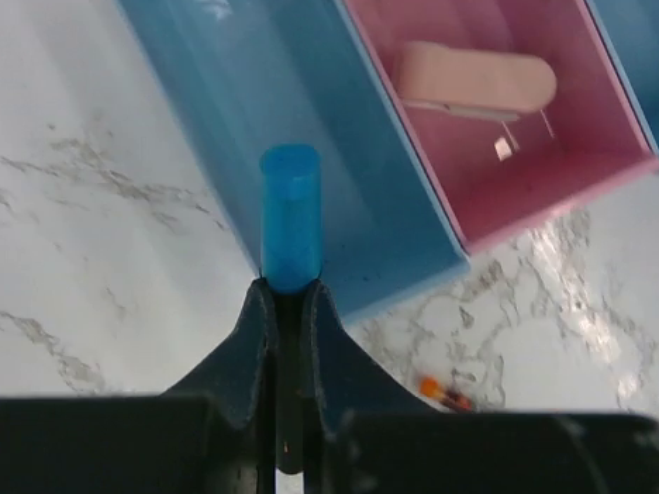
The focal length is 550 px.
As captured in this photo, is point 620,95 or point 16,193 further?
point 16,193

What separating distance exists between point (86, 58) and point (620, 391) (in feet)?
1.052

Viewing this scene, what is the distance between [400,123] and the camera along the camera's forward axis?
0.650 feet

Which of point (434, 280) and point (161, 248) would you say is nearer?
point (434, 280)

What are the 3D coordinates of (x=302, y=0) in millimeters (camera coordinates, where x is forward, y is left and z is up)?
(256, 13, 116)

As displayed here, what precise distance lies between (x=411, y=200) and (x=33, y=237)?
196mm

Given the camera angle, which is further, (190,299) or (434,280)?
(190,299)

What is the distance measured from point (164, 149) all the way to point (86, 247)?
0.216ft

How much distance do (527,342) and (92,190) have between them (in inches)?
9.31

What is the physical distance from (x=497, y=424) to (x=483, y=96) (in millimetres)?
213

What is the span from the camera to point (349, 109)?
0.265 meters

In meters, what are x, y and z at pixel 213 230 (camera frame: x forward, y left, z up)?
(0.280, 0.060, 0.009)

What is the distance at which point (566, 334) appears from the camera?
28.9cm

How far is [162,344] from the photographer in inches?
11.42

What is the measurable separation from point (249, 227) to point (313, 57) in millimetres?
93

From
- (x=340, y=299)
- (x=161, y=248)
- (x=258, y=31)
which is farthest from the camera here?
(x=161, y=248)

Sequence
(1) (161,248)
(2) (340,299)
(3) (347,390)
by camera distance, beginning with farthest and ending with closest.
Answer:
1. (1) (161,248)
2. (2) (340,299)
3. (3) (347,390)

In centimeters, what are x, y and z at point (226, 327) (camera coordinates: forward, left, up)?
(28.8, 5.4, -4.2)

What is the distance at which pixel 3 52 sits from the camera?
0.870ft

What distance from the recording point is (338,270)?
275mm

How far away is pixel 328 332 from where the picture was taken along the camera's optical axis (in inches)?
4.27

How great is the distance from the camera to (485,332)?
0.289m

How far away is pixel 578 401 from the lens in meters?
0.295
